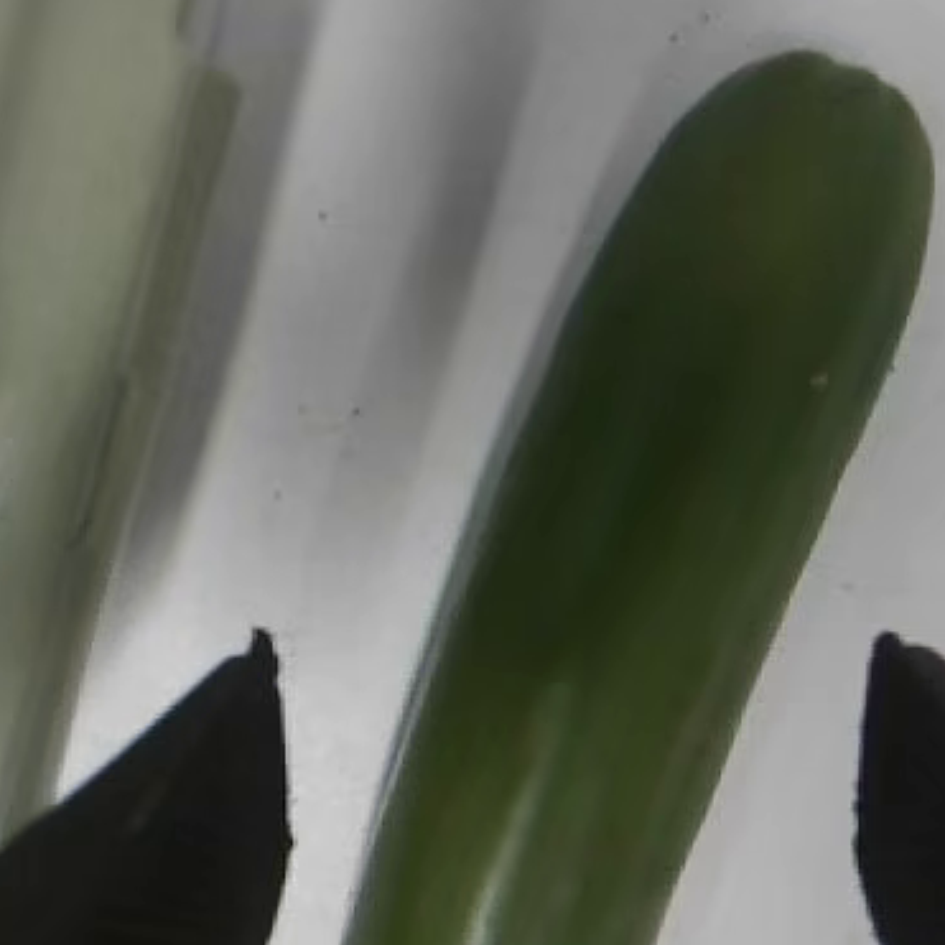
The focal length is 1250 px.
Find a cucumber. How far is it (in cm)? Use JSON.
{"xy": [660, 571], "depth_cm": 14.6}
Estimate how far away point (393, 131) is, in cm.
17.5
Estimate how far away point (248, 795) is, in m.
0.104
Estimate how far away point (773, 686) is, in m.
0.193
